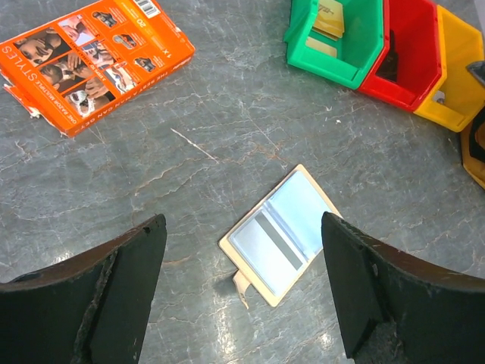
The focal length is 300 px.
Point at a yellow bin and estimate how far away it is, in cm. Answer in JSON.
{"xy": [462, 92], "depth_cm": 53.5}
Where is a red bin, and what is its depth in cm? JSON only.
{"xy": [410, 53], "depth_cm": 50.5}
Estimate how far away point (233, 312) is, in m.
0.34
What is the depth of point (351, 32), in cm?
46.9
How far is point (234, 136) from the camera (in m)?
0.38
